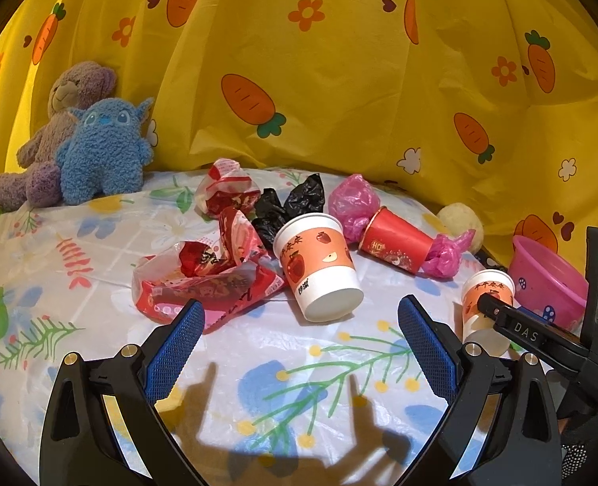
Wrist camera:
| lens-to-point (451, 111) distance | 44.7 cm |
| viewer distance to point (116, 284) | 18.8 cm |
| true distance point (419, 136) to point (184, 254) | 46.8 cm |
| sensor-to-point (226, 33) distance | 30.8 cm |
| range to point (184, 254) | 17.9 cm |
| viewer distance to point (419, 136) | 41.4 cm |
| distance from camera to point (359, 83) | 35.5 cm |
